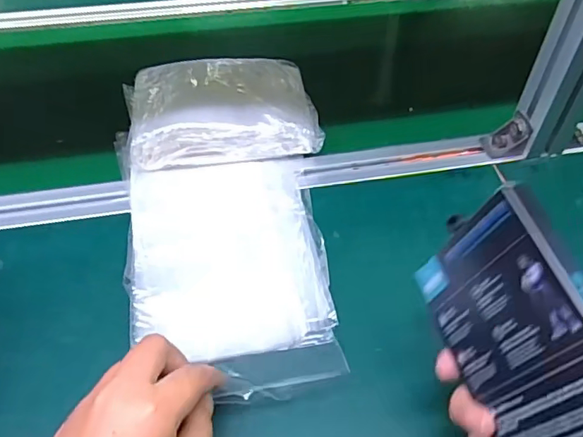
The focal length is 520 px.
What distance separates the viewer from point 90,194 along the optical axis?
45.4cm

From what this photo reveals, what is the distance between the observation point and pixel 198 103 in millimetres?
481

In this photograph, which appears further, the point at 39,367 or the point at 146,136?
the point at 146,136

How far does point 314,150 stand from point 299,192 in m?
0.048

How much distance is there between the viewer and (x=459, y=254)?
29.9 cm

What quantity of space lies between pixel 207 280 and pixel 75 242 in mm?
124

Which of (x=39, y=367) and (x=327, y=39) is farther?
(x=327, y=39)

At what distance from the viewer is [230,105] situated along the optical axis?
481 millimetres

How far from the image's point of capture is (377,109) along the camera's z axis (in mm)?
890

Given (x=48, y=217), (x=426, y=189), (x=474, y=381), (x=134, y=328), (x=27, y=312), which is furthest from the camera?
(x=426, y=189)

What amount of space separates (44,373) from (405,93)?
69.6 cm

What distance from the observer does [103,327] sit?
39.1cm

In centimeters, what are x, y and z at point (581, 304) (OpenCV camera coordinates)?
(13.1, 3.9, 23.5)

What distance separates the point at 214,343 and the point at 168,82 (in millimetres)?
275

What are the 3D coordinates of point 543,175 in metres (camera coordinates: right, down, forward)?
(0.234, -0.040, 0.480)

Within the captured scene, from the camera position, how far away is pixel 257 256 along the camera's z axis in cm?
41.7

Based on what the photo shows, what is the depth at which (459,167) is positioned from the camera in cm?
49.9

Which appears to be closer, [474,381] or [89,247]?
[474,381]

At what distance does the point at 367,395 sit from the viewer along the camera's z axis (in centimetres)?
33.9

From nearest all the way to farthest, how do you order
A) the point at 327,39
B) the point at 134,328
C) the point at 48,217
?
the point at 134,328
the point at 48,217
the point at 327,39

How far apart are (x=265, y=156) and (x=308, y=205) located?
0.074 metres

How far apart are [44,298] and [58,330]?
3.3cm

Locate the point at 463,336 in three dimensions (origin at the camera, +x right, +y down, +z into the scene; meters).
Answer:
(0.100, 0.069, 0.301)
